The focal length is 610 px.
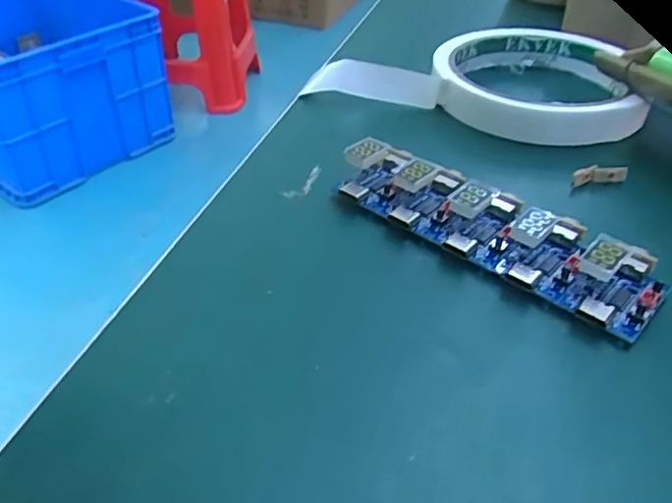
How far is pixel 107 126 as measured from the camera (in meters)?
1.423

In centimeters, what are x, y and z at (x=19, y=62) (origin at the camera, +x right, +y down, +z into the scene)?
(-63.4, -37.9, 122.0)

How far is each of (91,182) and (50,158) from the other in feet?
0.393

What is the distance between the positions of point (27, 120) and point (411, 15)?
86.0 centimetres

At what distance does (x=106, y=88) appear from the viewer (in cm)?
138.0

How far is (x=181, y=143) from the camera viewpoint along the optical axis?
158.2 centimetres

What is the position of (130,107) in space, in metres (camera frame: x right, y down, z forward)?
(-0.489, -0.342, 1.449)

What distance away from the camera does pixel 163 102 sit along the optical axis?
1.502m

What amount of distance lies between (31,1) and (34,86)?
0.465 metres

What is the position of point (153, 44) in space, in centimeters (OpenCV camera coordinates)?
(-42.0, -47.7, 140.6)

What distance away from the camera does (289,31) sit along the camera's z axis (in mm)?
2057

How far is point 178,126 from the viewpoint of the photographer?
1586 mm

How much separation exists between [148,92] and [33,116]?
0.966ft

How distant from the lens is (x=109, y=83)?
1378mm

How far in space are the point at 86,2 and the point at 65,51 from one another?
289mm

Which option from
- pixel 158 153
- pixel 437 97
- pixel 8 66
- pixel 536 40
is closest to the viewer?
pixel 437 97

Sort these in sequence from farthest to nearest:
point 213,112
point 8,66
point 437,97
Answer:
point 213,112
point 8,66
point 437,97

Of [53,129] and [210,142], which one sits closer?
[53,129]

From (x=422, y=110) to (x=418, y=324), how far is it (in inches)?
3.82

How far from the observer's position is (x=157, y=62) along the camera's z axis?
143.9cm

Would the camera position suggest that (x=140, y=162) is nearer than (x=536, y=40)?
No

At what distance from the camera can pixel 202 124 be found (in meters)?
1.652

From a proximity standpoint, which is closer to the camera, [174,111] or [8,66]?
[8,66]
